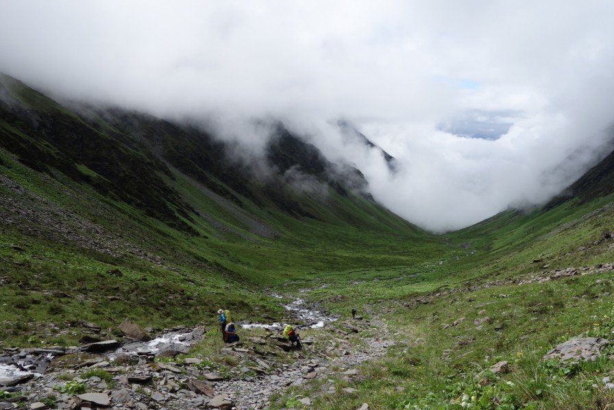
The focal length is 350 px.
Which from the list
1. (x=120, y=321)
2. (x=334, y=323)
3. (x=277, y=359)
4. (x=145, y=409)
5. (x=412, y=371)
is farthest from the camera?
(x=334, y=323)

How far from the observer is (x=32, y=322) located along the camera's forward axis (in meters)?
24.6

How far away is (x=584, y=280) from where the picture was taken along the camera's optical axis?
26929 millimetres

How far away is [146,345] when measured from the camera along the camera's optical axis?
24.7 m

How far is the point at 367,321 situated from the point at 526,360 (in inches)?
1265

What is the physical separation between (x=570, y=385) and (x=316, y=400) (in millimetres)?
9054

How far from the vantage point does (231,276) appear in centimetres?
7483

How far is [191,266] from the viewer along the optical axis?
229ft

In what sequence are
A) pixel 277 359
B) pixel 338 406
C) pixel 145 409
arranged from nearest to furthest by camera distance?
pixel 338 406 → pixel 145 409 → pixel 277 359

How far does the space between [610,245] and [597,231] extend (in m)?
19.0

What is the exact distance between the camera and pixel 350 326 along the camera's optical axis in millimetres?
37114

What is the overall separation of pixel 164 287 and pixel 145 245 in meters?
30.7

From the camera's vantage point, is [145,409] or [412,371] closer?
[145,409]

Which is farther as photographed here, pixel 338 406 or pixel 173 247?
pixel 173 247

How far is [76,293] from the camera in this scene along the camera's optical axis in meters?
33.0

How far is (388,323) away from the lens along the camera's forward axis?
125 feet

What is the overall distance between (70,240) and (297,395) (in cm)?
5088

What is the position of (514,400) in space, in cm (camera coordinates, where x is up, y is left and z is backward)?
(-445, -475, -781)

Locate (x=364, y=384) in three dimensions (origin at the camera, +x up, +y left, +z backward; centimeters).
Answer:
(-755, -244, -1464)

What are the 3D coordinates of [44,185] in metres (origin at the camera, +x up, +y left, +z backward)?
(3.86, 53.07, -74.76)

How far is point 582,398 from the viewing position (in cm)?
631

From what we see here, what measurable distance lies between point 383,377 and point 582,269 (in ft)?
92.2

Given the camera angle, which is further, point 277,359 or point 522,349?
point 277,359
